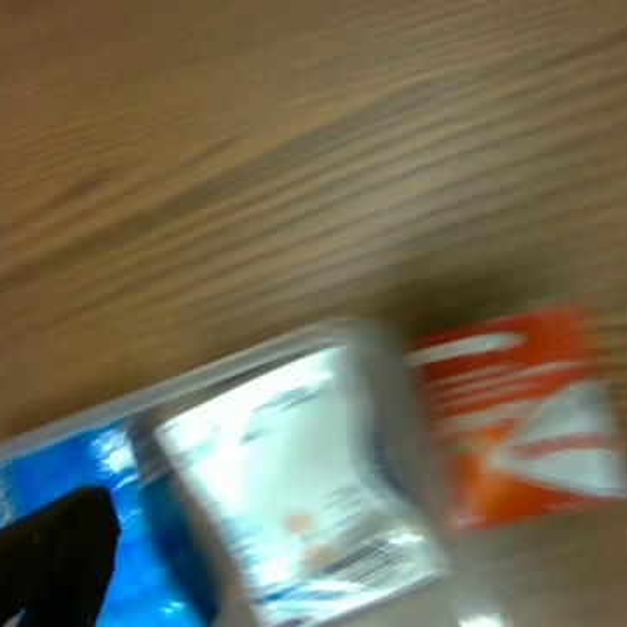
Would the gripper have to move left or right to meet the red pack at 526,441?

right

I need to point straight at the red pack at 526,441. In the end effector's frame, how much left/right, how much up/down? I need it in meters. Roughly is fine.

right: 0.06 and down: 0.07

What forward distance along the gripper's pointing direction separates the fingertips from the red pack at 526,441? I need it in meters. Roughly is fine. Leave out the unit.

0.12

